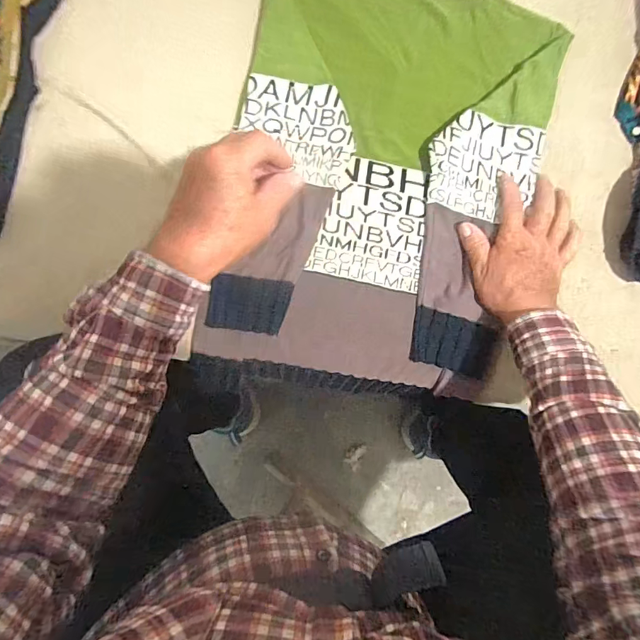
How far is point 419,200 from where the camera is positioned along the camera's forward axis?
1.558 feet

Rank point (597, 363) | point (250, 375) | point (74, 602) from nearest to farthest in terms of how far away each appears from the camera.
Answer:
point (74, 602) < point (597, 363) < point (250, 375)

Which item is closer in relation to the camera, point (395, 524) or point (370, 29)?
point (370, 29)

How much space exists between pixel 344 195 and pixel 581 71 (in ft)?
1.122

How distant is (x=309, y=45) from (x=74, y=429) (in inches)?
17.80

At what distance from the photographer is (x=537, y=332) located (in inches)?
15.64

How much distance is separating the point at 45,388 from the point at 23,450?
0.130 ft

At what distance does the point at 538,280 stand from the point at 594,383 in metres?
0.124

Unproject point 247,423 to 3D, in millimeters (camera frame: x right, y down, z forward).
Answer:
(-131, 188, 783)

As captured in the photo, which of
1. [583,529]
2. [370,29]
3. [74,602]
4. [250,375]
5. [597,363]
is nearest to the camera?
[74,602]

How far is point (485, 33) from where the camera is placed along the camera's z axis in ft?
1.534

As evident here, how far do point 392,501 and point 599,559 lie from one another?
583 millimetres

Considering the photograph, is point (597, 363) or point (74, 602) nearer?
point (74, 602)

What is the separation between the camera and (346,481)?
83.1 centimetres

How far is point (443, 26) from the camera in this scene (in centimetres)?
46.9

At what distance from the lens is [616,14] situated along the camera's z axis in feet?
1.571

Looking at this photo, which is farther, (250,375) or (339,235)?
(250,375)

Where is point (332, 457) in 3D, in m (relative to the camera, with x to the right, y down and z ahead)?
(0.026, 0.267, 0.831)

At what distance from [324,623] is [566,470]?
22.3 cm

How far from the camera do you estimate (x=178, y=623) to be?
0.227m

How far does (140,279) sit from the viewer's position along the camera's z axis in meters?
0.308

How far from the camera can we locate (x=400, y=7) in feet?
1.534

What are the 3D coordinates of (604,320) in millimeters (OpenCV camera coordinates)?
(345, 1, 490)
